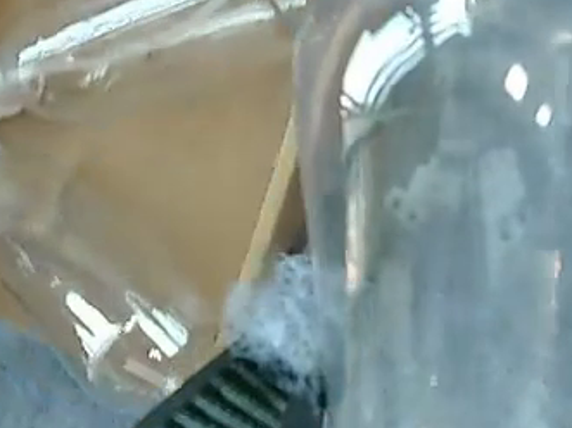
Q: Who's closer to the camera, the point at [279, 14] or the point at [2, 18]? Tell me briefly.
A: The point at [279, 14], I think.
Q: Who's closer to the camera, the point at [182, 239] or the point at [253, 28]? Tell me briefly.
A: The point at [253, 28], I think.
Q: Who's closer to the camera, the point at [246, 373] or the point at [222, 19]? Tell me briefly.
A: The point at [246, 373], I think.
